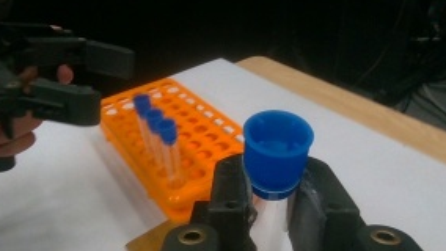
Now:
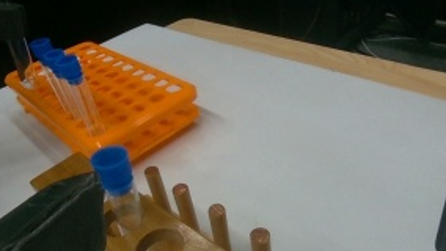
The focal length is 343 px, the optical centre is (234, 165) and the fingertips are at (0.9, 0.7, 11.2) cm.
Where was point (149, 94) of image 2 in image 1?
[228, 150]
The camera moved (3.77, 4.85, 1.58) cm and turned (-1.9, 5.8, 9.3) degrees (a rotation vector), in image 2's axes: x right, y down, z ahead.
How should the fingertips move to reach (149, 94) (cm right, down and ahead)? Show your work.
In image 1: (228, 150)
Lens distortion: small
Corrected for the turn = (228, 150) rotated by (1.9, -5.8, -9.3) degrees = (190, 142)
Shift in y = 142 - 94 = 48 px
Pixels from centre = 142 - 165 = -23 px
Depth = (focal length * move down - pixels from centre * move ahead) / shift = (343 * 4.85 - (-23) * 1.58) / 48 = (1663.55 - (-36.34)) / 48 = 1699.89 / 48 = 35.4 cm
Right of the camera = (x - centre x) * depth / focal length = (149 - 234) * 35.4 / 343 = -8.8 cm
Down from the camera = (y - centre y) * depth / focal length = (94 - 165) * 35.4 / 343 = -7.3 cm
From the fingertips = (right, down, depth) - fingertips = (-8.8, -7.3, 35.4) - (0.9, 0.7, 11.2) = (-9.7, -8.0, 24.2) cm
Between the fingers? no
